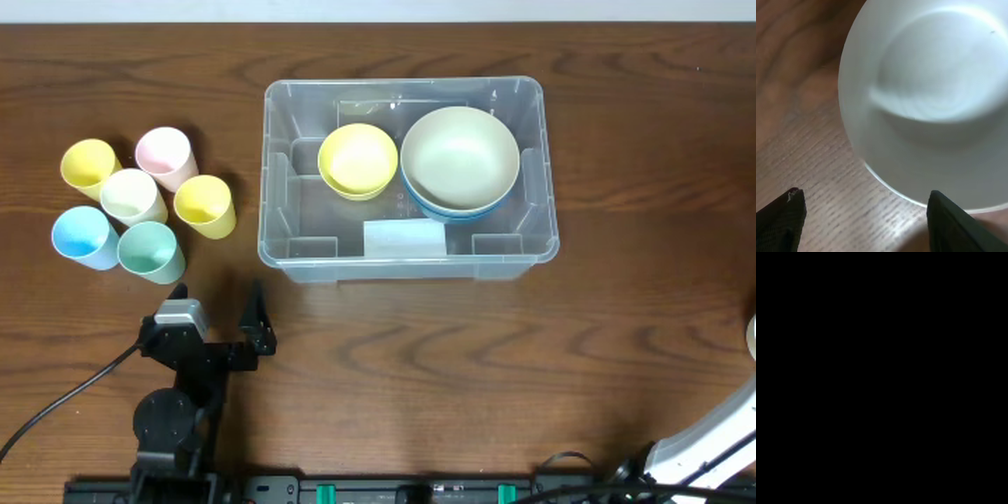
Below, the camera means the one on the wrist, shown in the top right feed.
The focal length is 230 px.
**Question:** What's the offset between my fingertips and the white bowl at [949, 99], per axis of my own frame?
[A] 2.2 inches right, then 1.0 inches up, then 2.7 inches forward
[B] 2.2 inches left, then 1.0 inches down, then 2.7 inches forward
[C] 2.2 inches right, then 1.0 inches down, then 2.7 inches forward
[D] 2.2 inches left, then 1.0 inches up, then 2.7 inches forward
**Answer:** A

